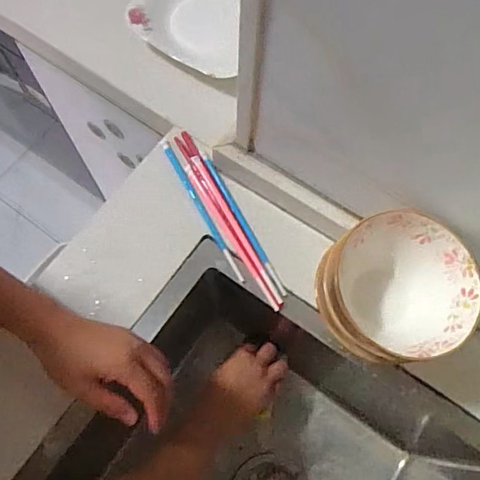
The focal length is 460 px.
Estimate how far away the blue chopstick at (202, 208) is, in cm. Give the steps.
Edges: (164, 143), (243, 283)
Actual size: about 18.4 cm
Size in the image = sqrt((243 - 164)^2 + (283 - 143)^2) = 161 px
Distance from the camera = focal length * actual size / size in the image = 460 * 18.4 / 161 = 52.6 cm
